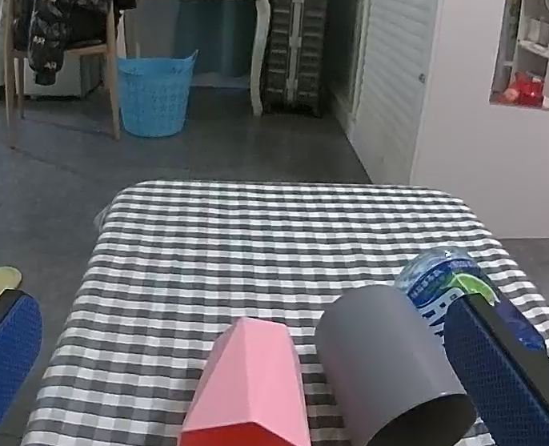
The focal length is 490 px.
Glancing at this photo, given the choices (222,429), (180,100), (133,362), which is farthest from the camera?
(180,100)

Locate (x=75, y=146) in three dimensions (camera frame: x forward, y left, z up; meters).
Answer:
(1.904, 0.821, 0.304)

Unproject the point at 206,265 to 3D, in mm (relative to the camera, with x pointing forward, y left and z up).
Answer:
(424, 59, -37)

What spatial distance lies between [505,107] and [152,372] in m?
1.291

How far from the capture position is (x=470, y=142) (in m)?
1.332

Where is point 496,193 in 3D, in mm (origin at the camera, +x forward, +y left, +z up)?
(1428, -693, 75)

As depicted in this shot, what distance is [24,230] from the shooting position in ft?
4.370

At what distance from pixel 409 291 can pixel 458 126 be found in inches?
43.79

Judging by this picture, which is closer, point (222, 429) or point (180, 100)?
point (222, 429)

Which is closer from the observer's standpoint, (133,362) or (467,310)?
(467,310)

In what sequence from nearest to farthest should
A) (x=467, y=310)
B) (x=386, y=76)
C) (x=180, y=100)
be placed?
(x=467, y=310), (x=386, y=76), (x=180, y=100)

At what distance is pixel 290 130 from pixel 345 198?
176.7 centimetres

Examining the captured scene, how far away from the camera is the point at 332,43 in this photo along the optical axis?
2.409 m

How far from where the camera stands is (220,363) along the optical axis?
0.854 ft

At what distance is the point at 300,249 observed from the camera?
458mm

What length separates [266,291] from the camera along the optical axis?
15.80 inches

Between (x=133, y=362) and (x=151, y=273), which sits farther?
(x=151, y=273)

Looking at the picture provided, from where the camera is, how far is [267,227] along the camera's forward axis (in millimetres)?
487

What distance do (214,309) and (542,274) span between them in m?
1.320

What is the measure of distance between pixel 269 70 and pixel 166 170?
90.4 cm

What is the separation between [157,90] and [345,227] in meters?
1.635

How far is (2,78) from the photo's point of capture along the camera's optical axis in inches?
91.28

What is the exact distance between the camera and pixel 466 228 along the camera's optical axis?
1.660ft
